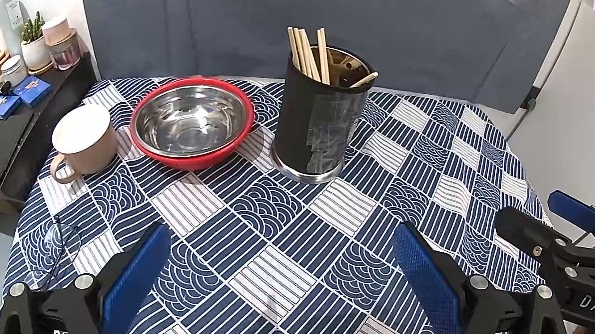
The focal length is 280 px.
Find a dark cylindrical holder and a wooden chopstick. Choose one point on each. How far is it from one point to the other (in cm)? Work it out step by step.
Dark cylindrical holder: at (320, 114), depth ≈ 30.4 cm
Wooden chopstick: at (320, 31), depth ≈ 33.8 cm
Gap across the image ≈ 11.6 cm
Depth gap = 33.8 − 30.4 = 3.4 cm
Straight-line distance = √(gap across the image² + depth gap²) = √(11.6² + 3.4²) = 12.1 cm
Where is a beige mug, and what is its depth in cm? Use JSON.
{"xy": [84, 140], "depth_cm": 30.2}
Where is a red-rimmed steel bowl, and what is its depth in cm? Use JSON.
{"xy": [191, 123], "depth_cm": 41.4}
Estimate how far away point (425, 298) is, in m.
0.078
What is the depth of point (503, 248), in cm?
33.2
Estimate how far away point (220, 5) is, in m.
0.424
